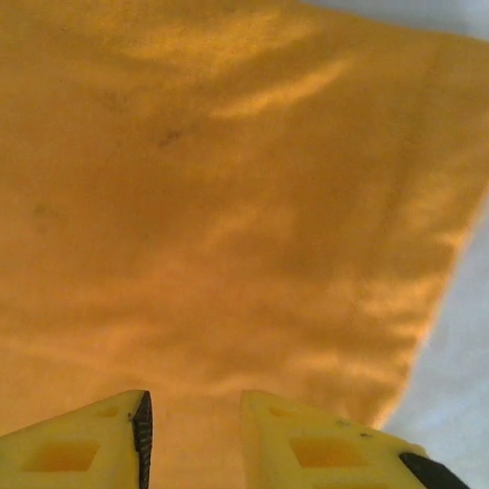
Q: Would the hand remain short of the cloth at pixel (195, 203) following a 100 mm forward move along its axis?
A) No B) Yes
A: A
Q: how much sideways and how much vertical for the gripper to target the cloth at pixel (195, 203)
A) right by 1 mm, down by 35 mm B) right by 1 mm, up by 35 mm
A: B
